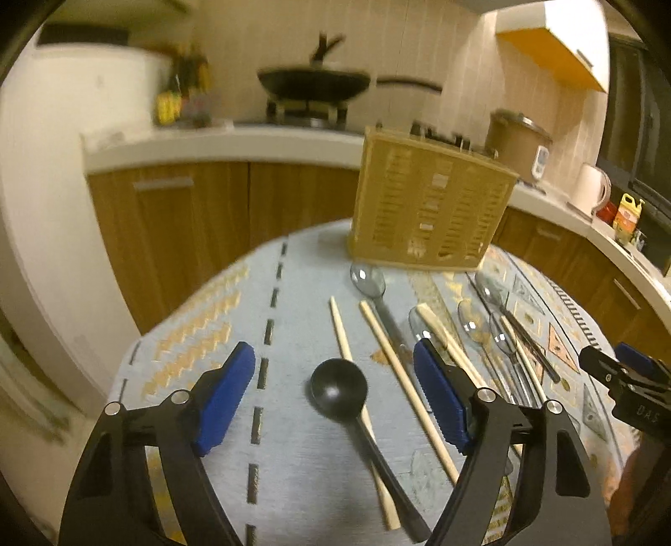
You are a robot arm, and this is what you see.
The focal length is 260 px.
Operator: Pixel column 279, row 357 and pixel column 550, row 273: how much farther off is the second one?
Options: 5.0 inches | 19.1 inches | 9.8 inches | 2.5 inches
Robot: 19.1 inches
Operator: Check if pixel column 437, row 190 is closer to camera than pixel column 259, row 225.
Options: No | Yes
Robot: Yes
Operator: How far do you reckon pixel column 138, row 165 is from pixel column 279, row 357?
Options: 8.4 inches | 17.5 inches
Robot: 17.5 inches
